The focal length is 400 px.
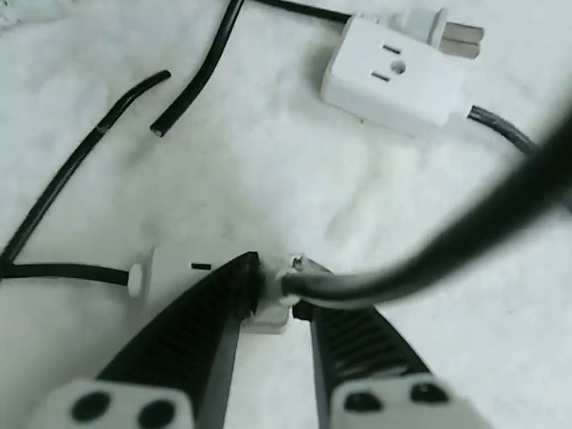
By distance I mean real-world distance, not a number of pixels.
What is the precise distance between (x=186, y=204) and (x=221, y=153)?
0.024 meters

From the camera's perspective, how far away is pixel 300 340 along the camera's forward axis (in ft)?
0.476

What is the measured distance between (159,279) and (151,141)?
0.056 metres

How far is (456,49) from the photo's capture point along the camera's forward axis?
16.8cm

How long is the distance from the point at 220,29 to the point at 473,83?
0.350 feet

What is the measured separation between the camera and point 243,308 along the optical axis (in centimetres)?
11.5

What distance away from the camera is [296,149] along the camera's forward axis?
0.159m

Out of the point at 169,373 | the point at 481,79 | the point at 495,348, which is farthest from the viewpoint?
the point at 481,79

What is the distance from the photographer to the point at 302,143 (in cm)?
16.0

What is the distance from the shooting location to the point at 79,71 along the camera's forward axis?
0.163 m

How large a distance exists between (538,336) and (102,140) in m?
0.180

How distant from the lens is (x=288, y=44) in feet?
0.554

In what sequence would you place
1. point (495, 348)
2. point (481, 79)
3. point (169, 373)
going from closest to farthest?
point (169, 373) < point (495, 348) < point (481, 79)

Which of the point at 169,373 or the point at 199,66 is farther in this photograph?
the point at 199,66

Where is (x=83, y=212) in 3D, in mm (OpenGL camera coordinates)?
(-79, 1, -152)

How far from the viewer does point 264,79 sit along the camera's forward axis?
165 mm

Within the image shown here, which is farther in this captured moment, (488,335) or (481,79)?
(481,79)

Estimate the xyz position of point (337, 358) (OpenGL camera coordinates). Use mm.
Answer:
(10, -32, -90)

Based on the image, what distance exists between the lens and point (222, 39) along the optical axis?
16.6 centimetres

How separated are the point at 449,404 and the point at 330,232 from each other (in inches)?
3.35

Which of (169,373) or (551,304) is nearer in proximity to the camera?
(169,373)

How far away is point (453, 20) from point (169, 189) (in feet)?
0.455

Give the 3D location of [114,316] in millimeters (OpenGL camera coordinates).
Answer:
(-64, -37, -145)
